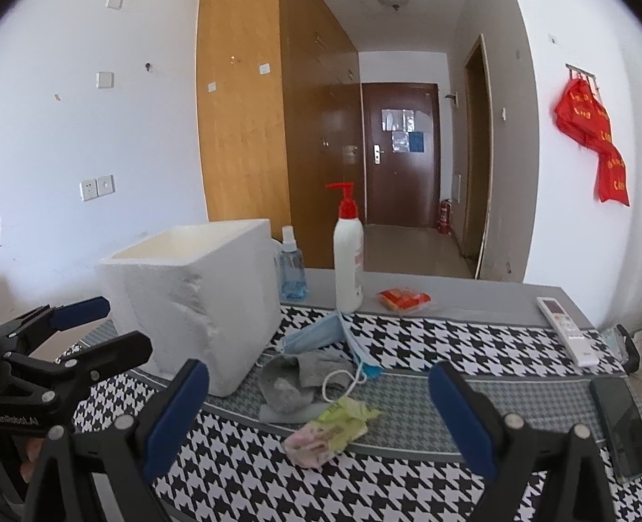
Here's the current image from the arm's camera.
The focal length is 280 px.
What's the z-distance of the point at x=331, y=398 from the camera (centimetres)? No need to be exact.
28
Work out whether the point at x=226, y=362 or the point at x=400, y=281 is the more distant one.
point at x=400, y=281
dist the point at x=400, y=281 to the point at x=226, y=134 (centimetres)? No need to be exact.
140
